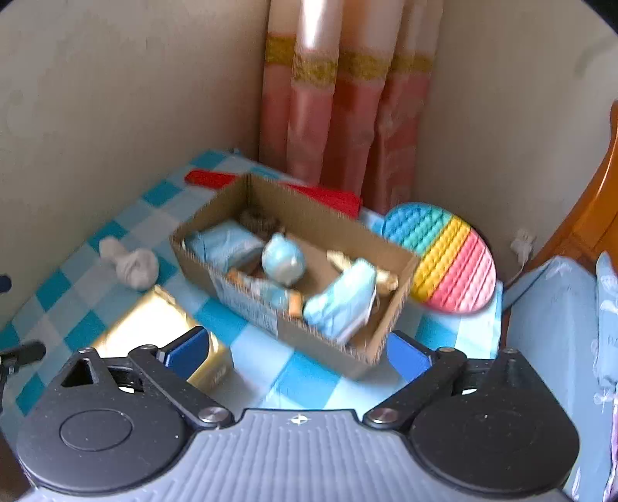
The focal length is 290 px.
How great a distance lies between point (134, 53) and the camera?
0.808ft

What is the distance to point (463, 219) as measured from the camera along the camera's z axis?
0.992 meters

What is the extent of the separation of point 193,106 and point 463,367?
0.492m

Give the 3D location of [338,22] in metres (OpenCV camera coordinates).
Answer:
(0.056, -0.351, 0.302)

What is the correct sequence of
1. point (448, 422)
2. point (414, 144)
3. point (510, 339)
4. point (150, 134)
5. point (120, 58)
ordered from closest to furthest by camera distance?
1. point (448, 422)
2. point (120, 58)
3. point (150, 134)
4. point (510, 339)
5. point (414, 144)

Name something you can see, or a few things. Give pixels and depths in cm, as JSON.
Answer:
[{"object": "open cardboard box", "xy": [251, 309], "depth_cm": 26.0}, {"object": "blue plush toy", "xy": [282, 259], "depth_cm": 29.1}, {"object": "crumpled white tissue", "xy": [131, 265], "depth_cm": 28.2}, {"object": "rainbow bubble mat", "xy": [443, 255], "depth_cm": 37.2}]

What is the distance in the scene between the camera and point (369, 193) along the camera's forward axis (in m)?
0.728

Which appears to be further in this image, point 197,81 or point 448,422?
point 197,81

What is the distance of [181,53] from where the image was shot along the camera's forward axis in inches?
12.21

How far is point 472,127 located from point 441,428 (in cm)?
101.7

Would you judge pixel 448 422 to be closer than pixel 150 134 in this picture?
Yes

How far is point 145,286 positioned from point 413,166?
3.169ft

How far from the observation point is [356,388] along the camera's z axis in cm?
26.1

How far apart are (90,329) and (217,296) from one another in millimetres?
159

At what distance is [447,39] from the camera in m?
0.592

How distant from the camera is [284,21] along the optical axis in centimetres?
37.7

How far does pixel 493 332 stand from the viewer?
1.033 ft

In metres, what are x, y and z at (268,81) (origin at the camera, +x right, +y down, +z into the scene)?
(-0.061, -0.362, 0.483)
